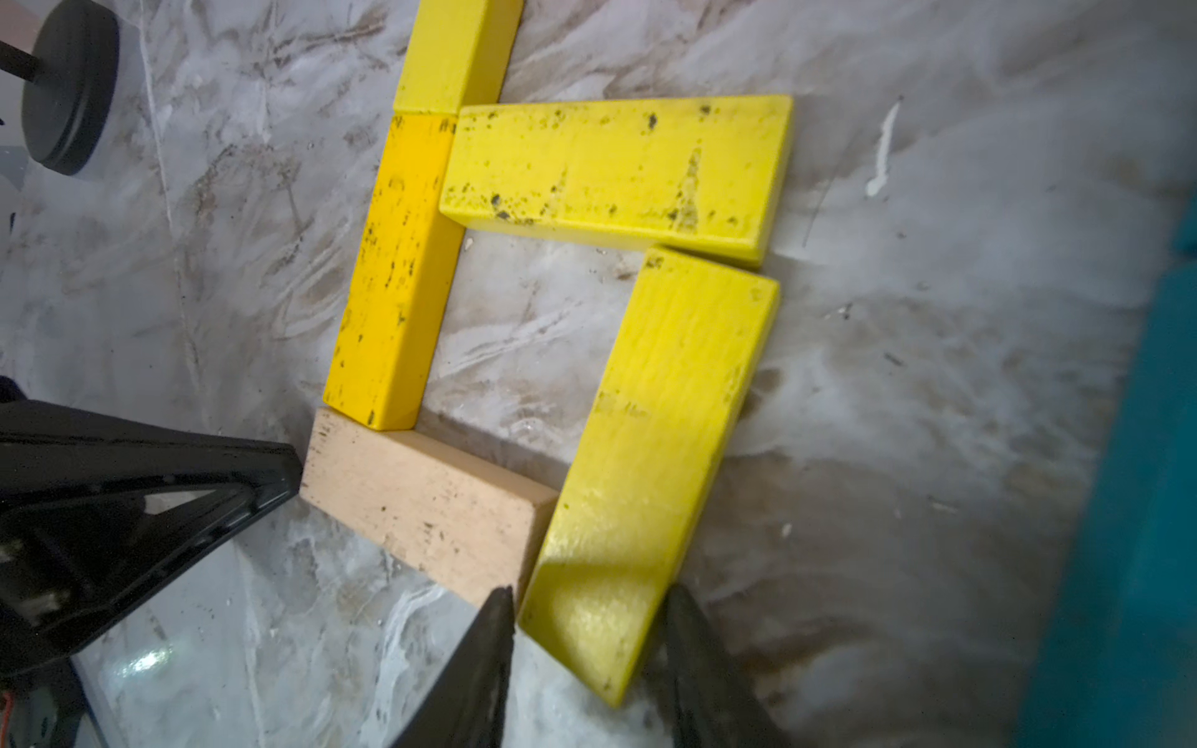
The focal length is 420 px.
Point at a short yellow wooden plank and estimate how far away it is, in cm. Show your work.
Location: (647, 441)
Opposite edges: (571, 670), (718, 265)
Span in pixels = √((718 - 571)² + (670 - 265)²) = 431 px
Actual span ≈ 8.8 cm
Distance = focal length × actual span / span in pixels = 420 × 8.8 / 431 = 8.6 cm
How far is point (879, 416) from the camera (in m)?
0.084
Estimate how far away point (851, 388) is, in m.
0.086
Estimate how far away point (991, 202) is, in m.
0.079
